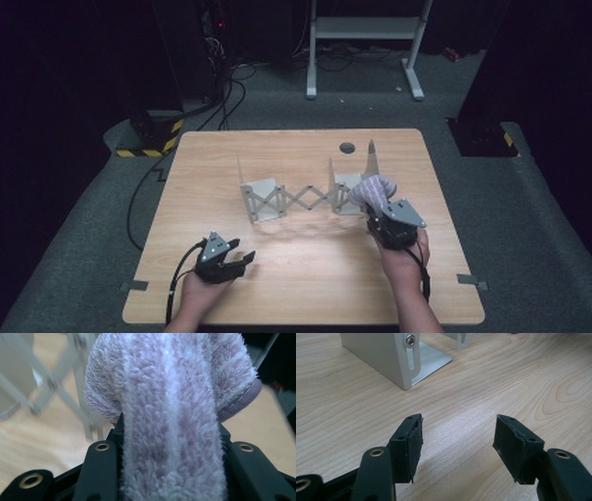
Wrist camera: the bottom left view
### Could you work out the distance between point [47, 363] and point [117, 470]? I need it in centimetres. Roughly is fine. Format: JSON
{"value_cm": 39}

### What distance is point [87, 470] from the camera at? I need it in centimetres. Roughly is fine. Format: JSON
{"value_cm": 6}

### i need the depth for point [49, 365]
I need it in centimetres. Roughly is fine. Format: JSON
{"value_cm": 36}

